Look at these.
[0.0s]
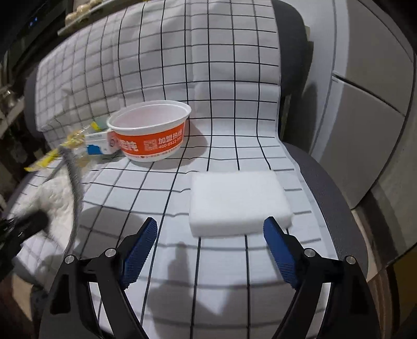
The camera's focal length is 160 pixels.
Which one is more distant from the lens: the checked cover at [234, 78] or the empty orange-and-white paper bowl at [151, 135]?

The checked cover

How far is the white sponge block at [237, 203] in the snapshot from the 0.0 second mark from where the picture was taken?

15.0 cm

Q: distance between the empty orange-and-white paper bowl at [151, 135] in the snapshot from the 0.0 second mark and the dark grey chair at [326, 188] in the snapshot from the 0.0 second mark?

26.2 cm

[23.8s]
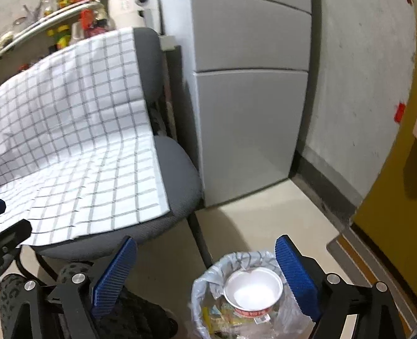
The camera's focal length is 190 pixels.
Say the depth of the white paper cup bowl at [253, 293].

41.4 cm

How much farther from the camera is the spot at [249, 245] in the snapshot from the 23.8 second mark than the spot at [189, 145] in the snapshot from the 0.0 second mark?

43.9 cm

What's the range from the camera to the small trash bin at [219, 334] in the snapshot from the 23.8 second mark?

34.8 cm

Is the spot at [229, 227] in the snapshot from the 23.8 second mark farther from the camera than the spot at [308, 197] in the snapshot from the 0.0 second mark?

Yes

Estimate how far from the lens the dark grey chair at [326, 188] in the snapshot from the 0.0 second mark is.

19.1 cm

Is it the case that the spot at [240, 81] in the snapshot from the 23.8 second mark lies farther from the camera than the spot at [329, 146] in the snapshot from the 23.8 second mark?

No

